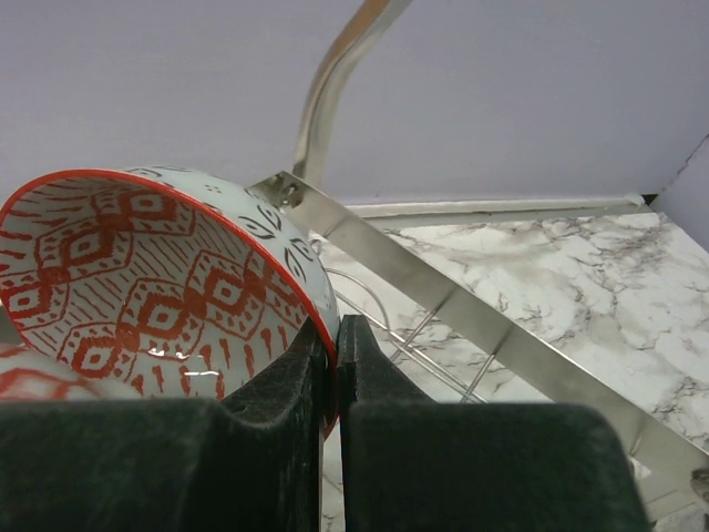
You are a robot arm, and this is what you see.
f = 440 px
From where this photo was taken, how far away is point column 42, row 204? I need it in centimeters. Depth: 12.9cm.
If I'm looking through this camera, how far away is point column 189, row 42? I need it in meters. About 0.261m.
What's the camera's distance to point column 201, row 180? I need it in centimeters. Depth: 11.8cm.
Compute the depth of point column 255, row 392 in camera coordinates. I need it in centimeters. Its depth is about 8.1cm.
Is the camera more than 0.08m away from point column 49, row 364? yes
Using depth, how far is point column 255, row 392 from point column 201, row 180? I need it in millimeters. The distance is about 64mm.
